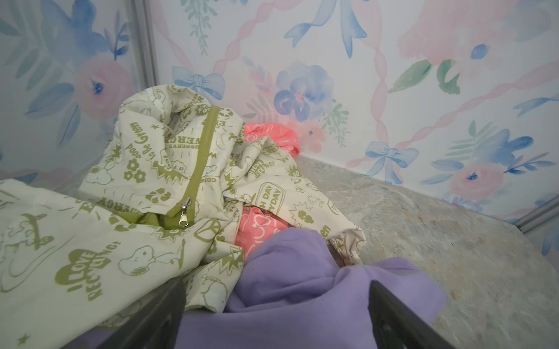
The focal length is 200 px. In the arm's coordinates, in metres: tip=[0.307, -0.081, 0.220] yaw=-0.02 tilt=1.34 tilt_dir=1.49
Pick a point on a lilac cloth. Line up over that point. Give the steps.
Lilac cloth: pixel (292, 319)
Going straight down, the gripper lands at: (243, 341)
Offset right in the picture ≈ 0.035 m
Offset up in the picture ≈ 0.012 m
Picture right, in the arm's axes = (cos(yaw), sin(yaw)) = (cos(-0.02), sin(-0.02)) = (1.000, -0.020)
Picture up, in the arm's axes = (-sin(yaw), cos(yaw)) = (0.020, 1.000)
Move = offset right × picture right + offset up × picture up = 0.035 × (1.000, -0.020) + 0.012 × (0.020, 1.000) = (0.035, 0.011) m
Target = tip + move = (0.307, -0.081) + (0.035, 0.011) = (0.342, -0.070) m
Length of the move = √(0.035² + 0.011²) = 0.037 m
Lined up before moving (within 0.02 m)? 0.037 ≥ 0.02, so no
